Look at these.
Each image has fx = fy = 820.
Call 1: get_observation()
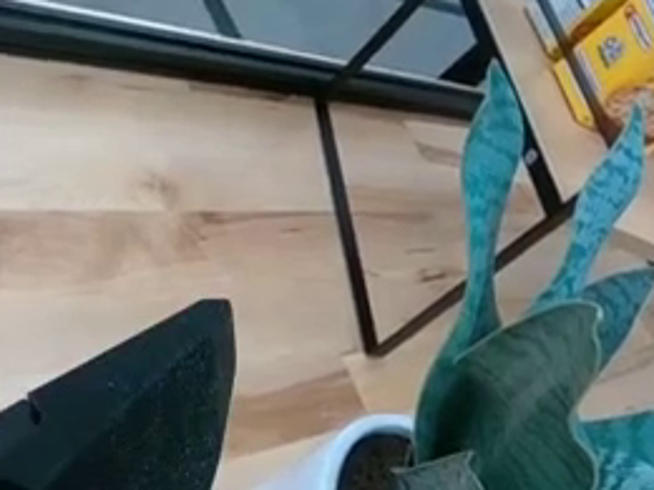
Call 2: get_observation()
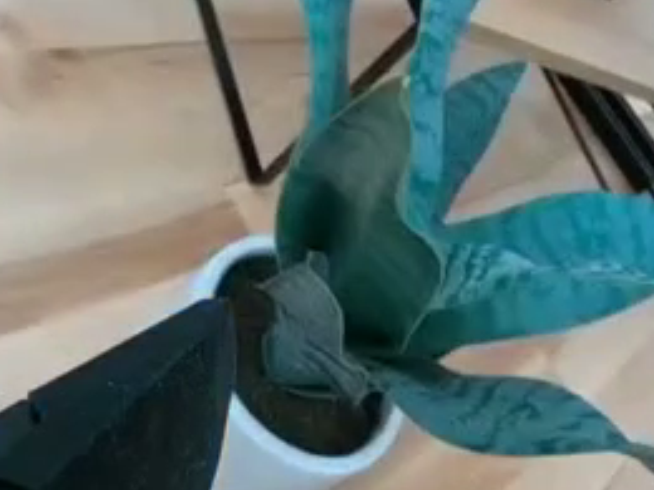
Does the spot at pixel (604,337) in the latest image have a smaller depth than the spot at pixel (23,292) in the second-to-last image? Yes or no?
No.
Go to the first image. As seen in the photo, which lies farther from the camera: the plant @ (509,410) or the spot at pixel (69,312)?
spot at pixel (69,312)
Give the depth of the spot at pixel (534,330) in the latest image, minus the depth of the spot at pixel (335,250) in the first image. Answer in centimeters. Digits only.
-25.9
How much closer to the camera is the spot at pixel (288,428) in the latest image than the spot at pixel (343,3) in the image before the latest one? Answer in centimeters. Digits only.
185.5
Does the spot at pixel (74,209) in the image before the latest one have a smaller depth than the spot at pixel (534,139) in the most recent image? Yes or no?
Yes.
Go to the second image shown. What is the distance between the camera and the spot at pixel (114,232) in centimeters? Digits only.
36.3
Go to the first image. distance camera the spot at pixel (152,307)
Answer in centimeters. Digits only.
40.1
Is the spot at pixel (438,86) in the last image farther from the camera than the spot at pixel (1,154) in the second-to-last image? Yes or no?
No.
